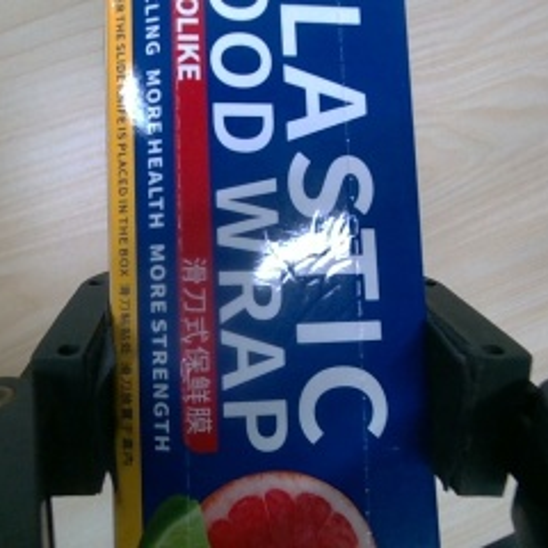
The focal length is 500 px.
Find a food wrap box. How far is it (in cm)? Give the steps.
Pixel: (270, 313)
Opposite edges: (112, 277), (420, 268)
Span in pixels = sqrt((420 - 112)^2 + (277 - 268)^2) = 308 px
Physical span: about 5.5 cm
Distance = focal length * physical span / span in pixels = 500 * 5.5 / 308 = 8.9 cm
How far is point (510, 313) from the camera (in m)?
0.293
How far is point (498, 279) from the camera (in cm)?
28.9
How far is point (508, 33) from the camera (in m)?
0.273
